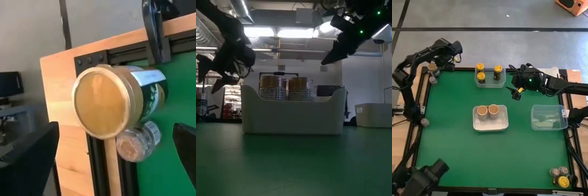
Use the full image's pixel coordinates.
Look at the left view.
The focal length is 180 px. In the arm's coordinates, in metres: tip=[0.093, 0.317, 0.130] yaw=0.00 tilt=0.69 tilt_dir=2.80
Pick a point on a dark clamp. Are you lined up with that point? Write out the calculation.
Dark clamp: at (154, 30)
Spot straight below the gripper: (131, 121)
Offset right in the picture ≈ -0.010 m (measured in the arm's xy plane; from this camera angle, the point appears right of the landing spot)
Offset up in the picture ≈ 0.080 m
Picture right, in the arm's axes = (cos(yaw), sin(yaw)) = (cos(0.00), sin(0.00)) = (1.000, 0.000)
Picture up, in the arm's axes = (-sin(yaw), cos(yaw)) = (0.000, 1.000)
Move = offset right × picture right + offset up × picture up = -0.010 × (1.000, 0.000) + 0.080 × (0.000, 1.000) = (-0.010, 0.080) m
Goal = tip + move = (0.093, 0.317) + (-0.010, 0.080) = (0.083, 0.397) m
Length of the move = √((-0.010)² + 0.080²) = 0.081 m
Lined up (within 0.02 m)? 0.081 ≥ 0.02, so no
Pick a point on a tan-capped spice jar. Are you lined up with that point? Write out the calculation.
Tan-capped spice jar: at (107, 100)
Spot straight below the gripper: (131, 121)
Offset right in the picture ≈ -0.016 m
Offset up in the picture ≈ 0.015 m
Picture right, in the arm's axes = (cos(yaw), sin(yaw)) = (cos(0.00), sin(0.00)) = (1.000, 0.000)
Picture up, in the arm's axes = (-sin(yaw), cos(yaw)) = (0.000, 1.000)
Move = offset right × picture right + offset up × picture up = -0.016 × (1.000, 0.000) + 0.015 × (0.000, 1.000) = (-0.016, 0.015) m
Goal = tip + move = (0.093, 0.317) + (-0.016, 0.015) = (0.077, 0.332) m
Length of the move = √((-0.016)² + 0.015²) = 0.022 m
Lined up (within 0.02 m)? 0.022 ≥ 0.02, so no
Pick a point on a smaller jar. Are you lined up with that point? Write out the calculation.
Smaller jar: at (138, 142)
Spot straight below the gripper: (131, 121)
Offset right in the picture ≈ -0.017 m (measured in the arm's xy plane; from this camera angle, the point appears right of the landing spot)
Offset up in the picture ≈ -0.037 m
Picture right, in the arm's axes = (cos(yaw), sin(yaw)) = (cos(0.00), sin(0.00)) = (1.000, 0.000)
Picture up, in the arm's axes = (-sin(yaw), cos(yaw)) = (0.000, 1.000)
Move = offset right × picture right + offset up × picture up = -0.017 × (1.000, 0.000) + (-0.037) × (0.000, 1.000) = (-0.017, -0.037) m
Goal = tip + move = (0.093, 0.317) + (-0.017, -0.037) = (0.076, 0.280) m
Length of the move = √((-0.017)² + (-0.037)²) = 0.041 m
Lined up (within 0.02 m)? 0.041 ≥ 0.02, so no
